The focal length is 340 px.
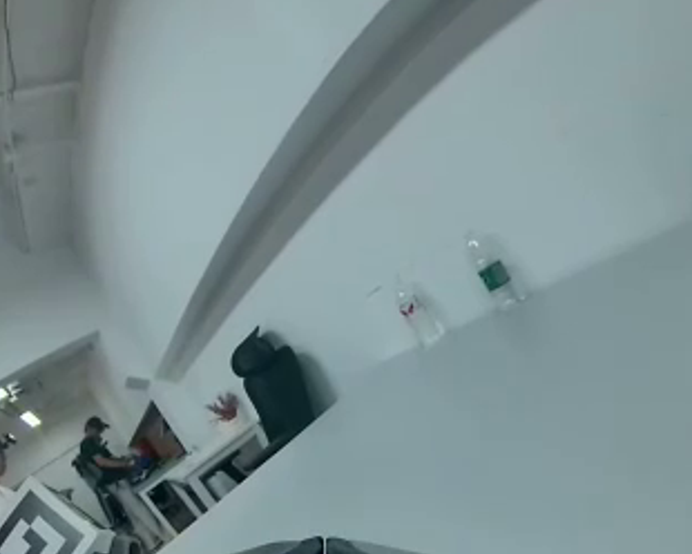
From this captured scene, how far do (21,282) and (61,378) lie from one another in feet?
7.153

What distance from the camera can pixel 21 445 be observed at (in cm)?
282.6

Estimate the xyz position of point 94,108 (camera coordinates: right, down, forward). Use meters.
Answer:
(-1.400, -1.069, 1.694)

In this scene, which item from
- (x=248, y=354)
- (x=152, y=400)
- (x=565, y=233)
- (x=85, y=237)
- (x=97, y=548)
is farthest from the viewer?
(x=152, y=400)

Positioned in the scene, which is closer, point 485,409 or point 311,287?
point 485,409

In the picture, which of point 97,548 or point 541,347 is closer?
point 97,548

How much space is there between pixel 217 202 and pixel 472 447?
1.213 m

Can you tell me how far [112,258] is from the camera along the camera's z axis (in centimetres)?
217.0

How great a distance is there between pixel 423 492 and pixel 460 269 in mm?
733

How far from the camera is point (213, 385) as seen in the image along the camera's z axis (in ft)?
6.981

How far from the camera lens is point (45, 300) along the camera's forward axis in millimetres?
2319

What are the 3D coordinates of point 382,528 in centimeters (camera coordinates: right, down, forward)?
(3.8, 23.1, 25.5)

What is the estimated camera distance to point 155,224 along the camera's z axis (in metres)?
1.611

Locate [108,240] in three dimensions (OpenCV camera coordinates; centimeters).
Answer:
(-162.2, -34.0, 210.5)

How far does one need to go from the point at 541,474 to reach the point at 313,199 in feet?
3.574

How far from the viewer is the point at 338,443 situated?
0.592m

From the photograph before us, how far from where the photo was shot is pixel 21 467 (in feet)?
8.788

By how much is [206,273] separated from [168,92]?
30.32 inches

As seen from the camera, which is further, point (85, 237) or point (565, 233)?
point (85, 237)

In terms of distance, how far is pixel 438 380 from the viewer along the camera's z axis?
0.609m

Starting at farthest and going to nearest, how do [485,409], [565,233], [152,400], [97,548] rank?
[152,400], [565,233], [485,409], [97,548]

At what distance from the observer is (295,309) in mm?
1396

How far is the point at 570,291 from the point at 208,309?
172.6 centimetres
